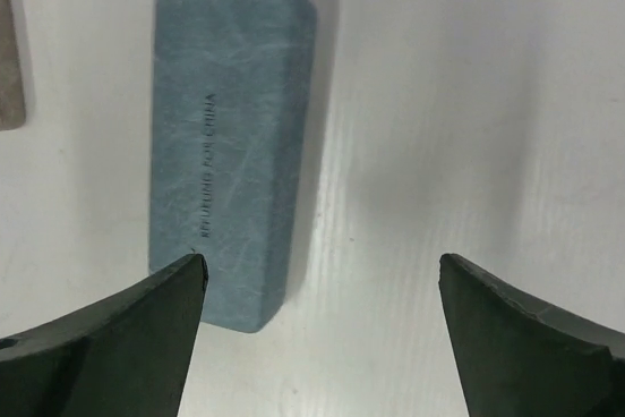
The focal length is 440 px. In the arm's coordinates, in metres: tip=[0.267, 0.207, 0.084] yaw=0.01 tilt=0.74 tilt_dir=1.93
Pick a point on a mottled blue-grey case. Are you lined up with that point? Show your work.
Mottled blue-grey case: at (234, 37)
Going straight down, the gripper lands at: (367, 217)
Error right in the picture ≈ -0.050 m
Error up in the picture ≈ 0.081 m
Picture right, in the arm's axes = (cos(yaw), sin(yaw)) = (cos(0.01), sin(0.01)) = (1.000, 0.010)
Picture up, in the arm's axes = (-sin(yaw), cos(yaw)) = (-0.010, 1.000)
Move = error right × picture right + error up × picture up = -0.050 × (1.000, 0.010) + 0.081 × (-0.010, 1.000) = (-0.051, 0.081) m
Goal = tip + move = (0.267, 0.207) + (-0.051, 0.081) = (0.216, 0.288) m
Length of the move = √((-0.051)² + 0.081²) = 0.096 m
Lined up (within 0.02 m)? 0.096 ≥ 0.02, so no
